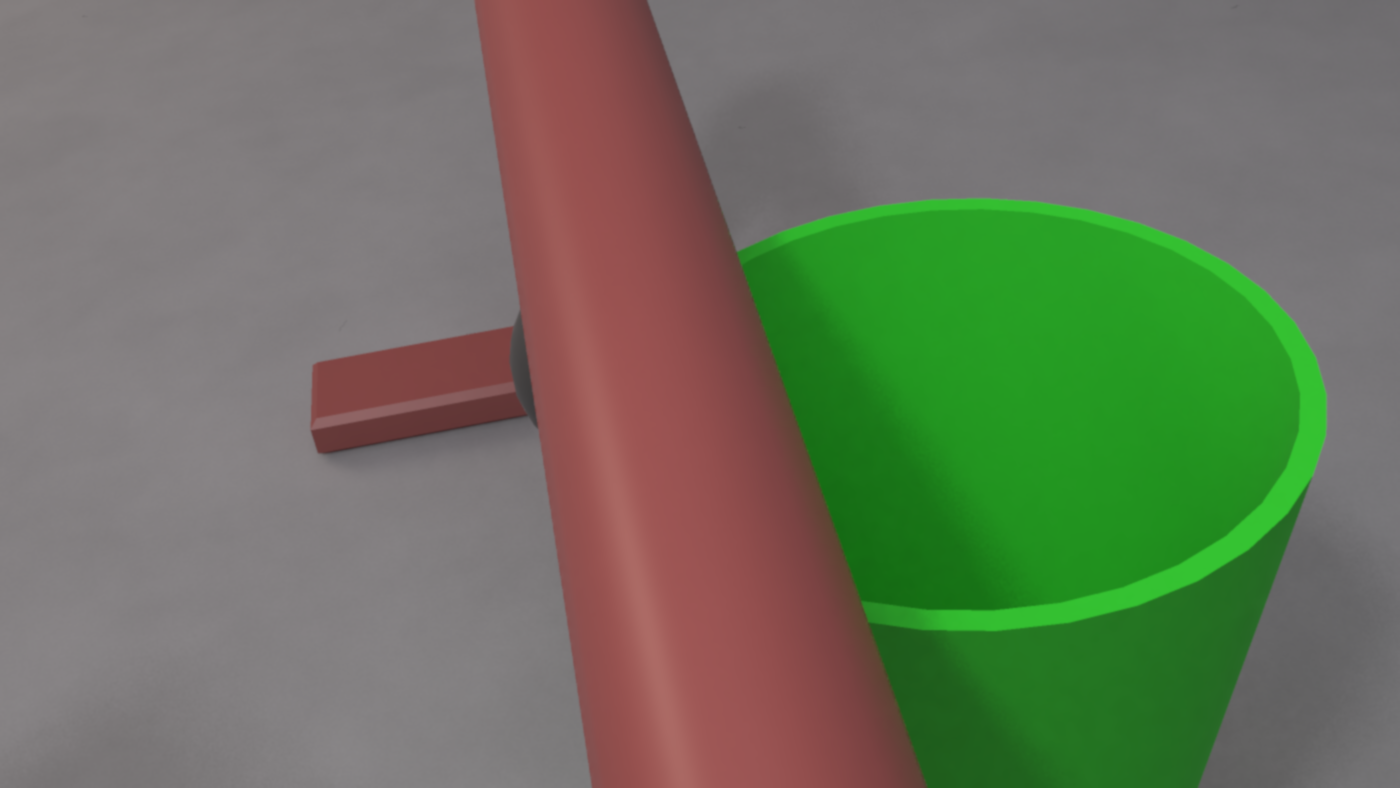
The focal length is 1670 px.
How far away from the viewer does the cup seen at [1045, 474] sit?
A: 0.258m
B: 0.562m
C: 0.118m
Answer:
A: 0.258m
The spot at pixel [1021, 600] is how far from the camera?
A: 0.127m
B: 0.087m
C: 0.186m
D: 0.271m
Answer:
D: 0.271m
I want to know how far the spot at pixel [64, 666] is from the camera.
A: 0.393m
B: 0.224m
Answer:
A: 0.393m
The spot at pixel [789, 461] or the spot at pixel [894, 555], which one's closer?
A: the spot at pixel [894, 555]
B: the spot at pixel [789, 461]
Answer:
B: the spot at pixel [789, 461]
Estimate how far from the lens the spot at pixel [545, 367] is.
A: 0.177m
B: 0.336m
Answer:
A: 0.177m
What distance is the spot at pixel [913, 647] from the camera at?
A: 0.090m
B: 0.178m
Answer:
B: 0.178m
